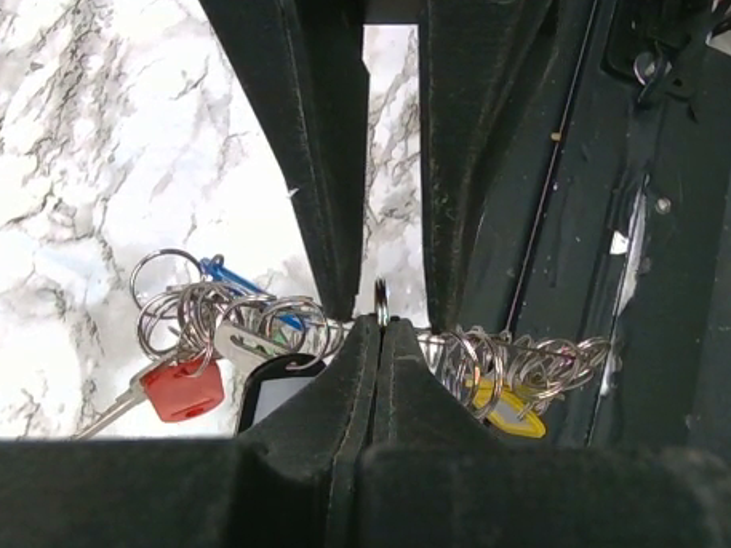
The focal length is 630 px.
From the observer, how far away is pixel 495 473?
0.108ft

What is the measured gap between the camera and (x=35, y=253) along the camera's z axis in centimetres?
34.5

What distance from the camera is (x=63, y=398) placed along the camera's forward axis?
332 millimetres

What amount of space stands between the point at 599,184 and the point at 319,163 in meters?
0.33

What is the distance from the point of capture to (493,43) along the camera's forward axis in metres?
0.10

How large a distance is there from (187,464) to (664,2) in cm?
49.6

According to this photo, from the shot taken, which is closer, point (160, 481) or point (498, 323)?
point (160, 481)

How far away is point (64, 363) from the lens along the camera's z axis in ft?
1.10

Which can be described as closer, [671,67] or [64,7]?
[64,7]

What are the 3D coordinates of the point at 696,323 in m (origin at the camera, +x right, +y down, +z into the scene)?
(0.213, 0.032, 0.388)

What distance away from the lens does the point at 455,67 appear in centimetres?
10.4

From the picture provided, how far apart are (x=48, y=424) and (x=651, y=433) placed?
335mm

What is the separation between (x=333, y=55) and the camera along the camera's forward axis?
0.13 metres

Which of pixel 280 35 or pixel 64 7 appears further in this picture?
pixel 64 7

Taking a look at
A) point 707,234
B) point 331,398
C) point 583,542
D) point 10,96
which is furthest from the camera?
point 707,234

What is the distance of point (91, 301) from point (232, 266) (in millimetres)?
75

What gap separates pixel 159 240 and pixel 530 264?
220mm

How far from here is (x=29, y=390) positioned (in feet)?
1.08

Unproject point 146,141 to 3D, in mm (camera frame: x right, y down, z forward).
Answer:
(-125, -76, 366)

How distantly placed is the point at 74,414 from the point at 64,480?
13.00 inches

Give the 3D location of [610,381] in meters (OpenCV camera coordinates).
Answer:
(0.149, 0.065, 0.372)

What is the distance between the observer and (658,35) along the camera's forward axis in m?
0.42

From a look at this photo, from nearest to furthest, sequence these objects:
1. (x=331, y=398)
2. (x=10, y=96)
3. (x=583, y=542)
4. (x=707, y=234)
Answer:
1. (x=583, y=542)
2. (x=331, y=398)
3. (x=10, y=96)
4. (x=707, y=234)
